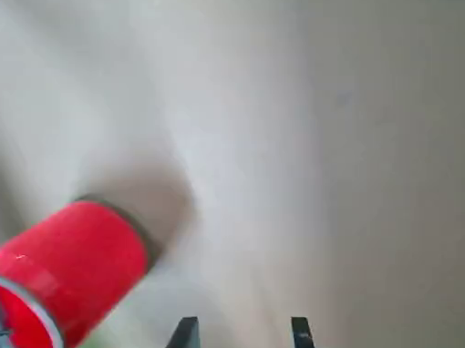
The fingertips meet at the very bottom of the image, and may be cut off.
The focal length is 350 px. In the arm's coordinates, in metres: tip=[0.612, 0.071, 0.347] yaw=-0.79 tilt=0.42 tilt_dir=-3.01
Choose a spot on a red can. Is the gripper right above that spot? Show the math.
Red can: at (56, 279)
Where the gripper would land: (328, 139)
Offset right in the image ~ -0.320 m
Offset up in the image ~ -0.159 m
Image right, in the arm's axes = (cos(yaw), sin(yaw)) = (cos(-0.79), sin(-0.79)) = (0.704, -0.710)
Image up, in the arm's axes = (-sin(yaw), cos(yaw)) = (0.710, 0.704)
Move = offset right * image right + offset up * image up = -0.320 * (0.704, -0.710) + (-0.159) * (0.710, 0.704) = (-0.338, 0.115) m
New position = tip + move = (0.612, 0.071) + (-0.338, 0.115) = (0.274, 0.186) m
Distance to move = sqrt((-0.338)**2 + 0.115**2) = 0.357 m
Lined up (within 0.02 m)? 0.357 >= 0.02, so no
